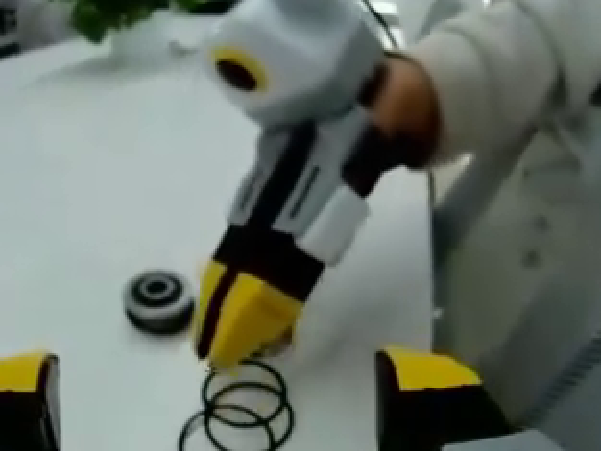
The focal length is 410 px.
<question>i need the depth for the spot at pixel (306, 167)
Tell me briefly.</question>
<answer>Maybe 18.9 centimetres.</answer>
<question>i need the depth for the spot at pixel (264, 219)
Tell me briefly.</question>
<answer>Maybe 20.8 centimetres.</answer>
<question>i need the depth for the spot at pixel (2, 308)
Tell me briefly.</question>
<answer>Maybe 21.5 centimetres.</answer>
<question>i need the depth for the spot at pixel (133, 175)
Tell me briefly.</question>
<answer>Maybe 38.6 centimetres.</answer>
<question>i need the depth for the spot at pixel (463, 83)
Tell me briefly.</question>
<answer>Maybe 20.3 centimetres.</answer>
<question>i need the depth for the spot at pixel (308, 71)
Tell me briefly.</question>
<answer>Maybe 16.5 centimetres.</answer>
